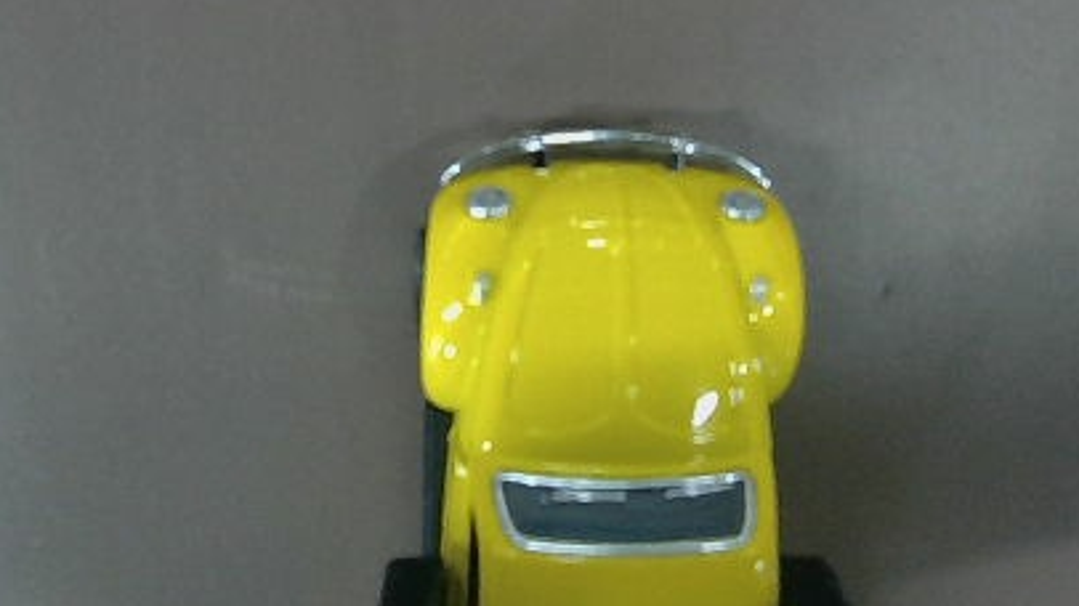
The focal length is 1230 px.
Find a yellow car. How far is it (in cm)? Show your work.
Location: (612, 304)
Edge pixels: (445, 477), (772, 477)
Size in pixels = 772 − 445 = 327 px
Real size ≈ 3.8 cm
Distance = focal length × real size / size in pixels = 1230 × 3.8 / 327 = 14.3 cm
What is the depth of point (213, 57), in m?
0.165
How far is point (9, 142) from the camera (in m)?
0.165
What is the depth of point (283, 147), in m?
0.167
